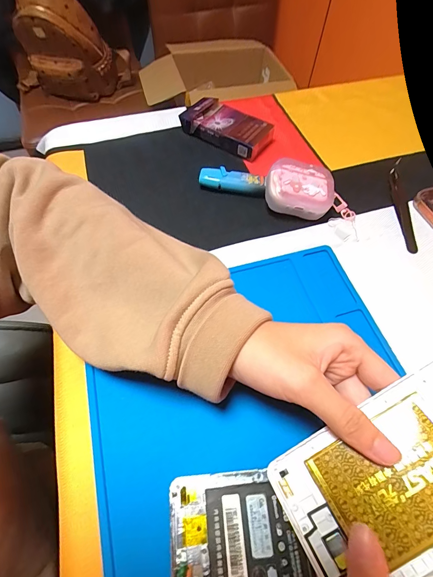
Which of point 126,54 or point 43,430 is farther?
point 126,54

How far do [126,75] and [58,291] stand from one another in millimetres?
1067

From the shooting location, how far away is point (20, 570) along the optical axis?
0.272m

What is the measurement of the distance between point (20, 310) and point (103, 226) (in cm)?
13.6

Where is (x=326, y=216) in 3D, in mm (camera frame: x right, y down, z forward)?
(109, -72, 311)

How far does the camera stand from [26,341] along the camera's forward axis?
439mm

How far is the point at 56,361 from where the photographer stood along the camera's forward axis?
0.235 m

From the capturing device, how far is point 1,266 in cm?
25.1

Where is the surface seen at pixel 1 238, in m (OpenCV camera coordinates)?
(-0.166, -0.038, 0.242)

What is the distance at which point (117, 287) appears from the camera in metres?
0.220

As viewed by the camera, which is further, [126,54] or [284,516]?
[126,54]

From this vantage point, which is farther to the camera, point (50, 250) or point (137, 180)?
point (137, 180)

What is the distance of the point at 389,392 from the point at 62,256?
231 mm

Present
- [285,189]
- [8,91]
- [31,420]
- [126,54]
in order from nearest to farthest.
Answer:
[285,189] < [31,420] < [126,54] < [8,91]

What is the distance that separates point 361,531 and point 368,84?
1.653 feet

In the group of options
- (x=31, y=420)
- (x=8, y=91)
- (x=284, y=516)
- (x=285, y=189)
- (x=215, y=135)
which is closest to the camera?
(x=284, y=516)

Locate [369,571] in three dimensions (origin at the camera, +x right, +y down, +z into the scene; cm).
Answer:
(6.8, 12.5, 13.8)

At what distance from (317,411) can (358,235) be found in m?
0.203

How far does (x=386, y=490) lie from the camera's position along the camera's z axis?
0.158 metres

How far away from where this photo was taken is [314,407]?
0.541 ft

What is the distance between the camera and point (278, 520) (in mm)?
186

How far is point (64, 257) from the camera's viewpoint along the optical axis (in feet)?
0.750

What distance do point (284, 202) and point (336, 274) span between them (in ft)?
0.274
